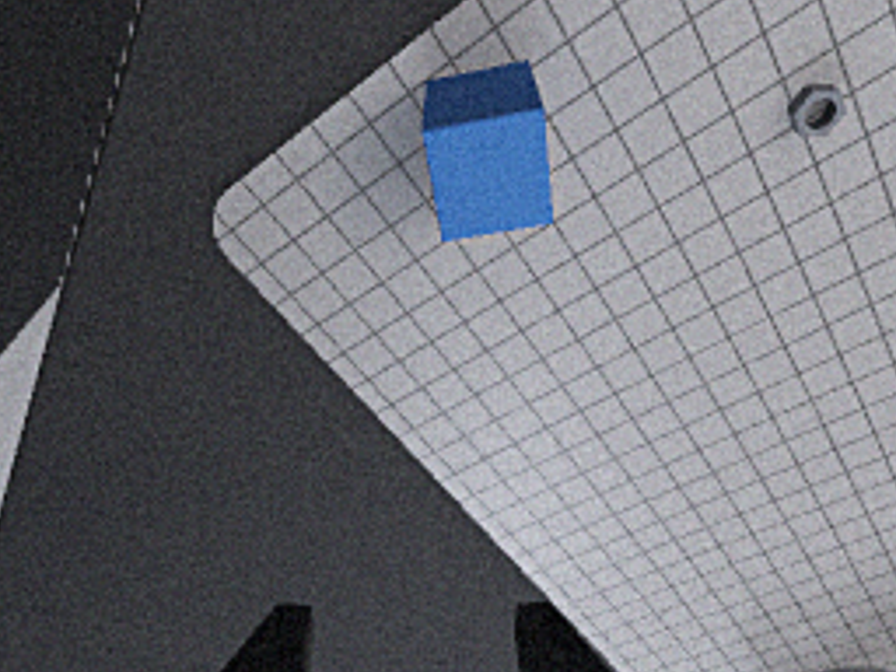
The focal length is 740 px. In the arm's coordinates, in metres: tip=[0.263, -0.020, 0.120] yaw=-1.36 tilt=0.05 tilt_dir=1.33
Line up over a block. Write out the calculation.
Block: at (488, 152)
Spot straight below the gripper: (432, 195)
Gap right in the picture ≈ 0.015 m
Gap up in the picture ≈ 0.031 m
Picture right, in the arm's axes = (cos(yaw), sin(yaw)) = (cos(-1.36), sin(-1.36)) = (0.209, -0.978)
Picture up, in the arm's axes = (-sin(yaw), cos(yaw)) = (0.978, 0.209)
Move = gap right × picture right + gap up × picture up = 0.015 × (0.209, -0.978) + 0.031 × (0.978, 0.209) = (0.033, -0.008) m
New position = tip + move = (0.263, -0.020) + (0.033, -0.008) = (0.296, -0.028) m
Distance to move = √(0.033² + (-0.008)²) = 0.034 m
Lined up to begin with (within 0.02 m)? 0.034 ≥ 0.02, so no
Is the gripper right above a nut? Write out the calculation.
Nut: at (824, 120)
Spot straight below the gripper: (432, 195)
Gap right in the picture ≈ 0.115 m
Gap up in the picture ≈ 0.026 m
Picture right, in the arm's axes = (cos(yaw), sin(yaw)) = (cos(-1.36), sin(-1.36)) = (0.209, -0.978)
Picture up, in the arm's axes = (-sin(yaw), cos(yaw)) = (0.978, 0.209)
Move = gap right × picture right + gap up × picture up = 0.115 × (0.209, -0.978) + 0.026 × (0.978, 0.209) = (0.049, -0.107) m
New position = tip + move = (0.263, -0.020) + (0.049, -0.107) = (0.312, -0.127) m
Distance to move = √(0.049² + (-0.107)²) = 0.118 m
Lined up (within 0.02 m)? 0.118 ≥ 0.02, so no
